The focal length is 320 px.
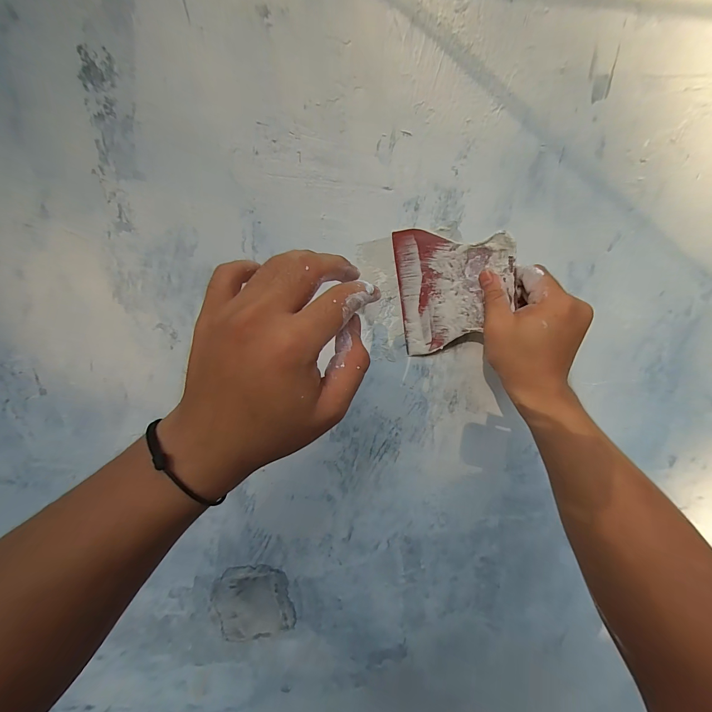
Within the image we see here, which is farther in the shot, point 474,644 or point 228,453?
point 474,644

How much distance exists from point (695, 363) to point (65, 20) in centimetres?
67.0

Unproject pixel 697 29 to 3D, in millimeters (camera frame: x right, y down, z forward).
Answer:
(277, -265, 259)

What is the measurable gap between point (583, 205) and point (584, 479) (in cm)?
24.9

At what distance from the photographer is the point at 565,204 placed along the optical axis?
30.1 centimetres

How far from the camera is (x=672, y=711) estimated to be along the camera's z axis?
18.2 centimetres

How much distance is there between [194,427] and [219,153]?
0.769 feet

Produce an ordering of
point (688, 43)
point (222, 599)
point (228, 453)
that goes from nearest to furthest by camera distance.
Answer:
point (228, 453), point (688, 43), point (222, 599)

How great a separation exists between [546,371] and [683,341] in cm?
25.9

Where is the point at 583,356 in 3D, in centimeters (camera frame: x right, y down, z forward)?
(25.2, 0.1, 35.4)

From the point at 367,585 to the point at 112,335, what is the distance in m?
0.46

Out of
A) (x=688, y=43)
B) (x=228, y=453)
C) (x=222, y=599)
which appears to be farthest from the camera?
(x=222, y=599)

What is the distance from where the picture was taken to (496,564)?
46.9 centimetres

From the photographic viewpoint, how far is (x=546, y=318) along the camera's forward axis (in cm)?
23.0

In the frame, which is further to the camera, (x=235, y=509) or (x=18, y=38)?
(x=235, y=509)

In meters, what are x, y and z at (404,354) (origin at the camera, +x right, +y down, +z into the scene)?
(0.051, -0.002, 0.339)

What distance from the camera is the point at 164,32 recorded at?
236mm

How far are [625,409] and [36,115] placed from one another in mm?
641

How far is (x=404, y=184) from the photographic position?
11.19 inches

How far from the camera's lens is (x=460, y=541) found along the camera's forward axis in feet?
1.47

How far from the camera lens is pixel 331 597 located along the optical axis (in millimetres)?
466

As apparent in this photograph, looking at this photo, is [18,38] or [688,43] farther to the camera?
[688,43]

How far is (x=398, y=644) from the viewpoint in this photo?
0.51 metres
